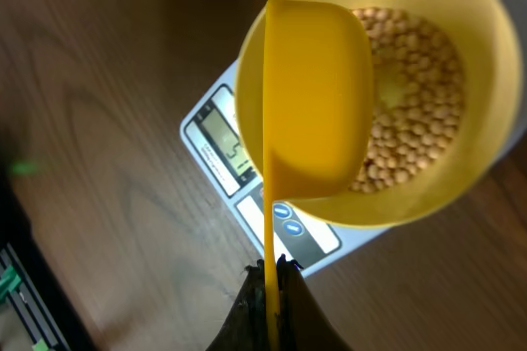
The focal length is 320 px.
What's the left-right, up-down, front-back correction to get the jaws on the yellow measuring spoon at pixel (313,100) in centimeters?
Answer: right: 1.5 centimetres, then up: 5.1 centimetres, then forward: 3.1 centimetres
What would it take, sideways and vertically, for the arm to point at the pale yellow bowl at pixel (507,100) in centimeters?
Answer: right: 9.6 centimetres, then up: 4.7 centimetres
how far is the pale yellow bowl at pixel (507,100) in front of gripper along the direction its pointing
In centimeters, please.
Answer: 5.7 centimetres
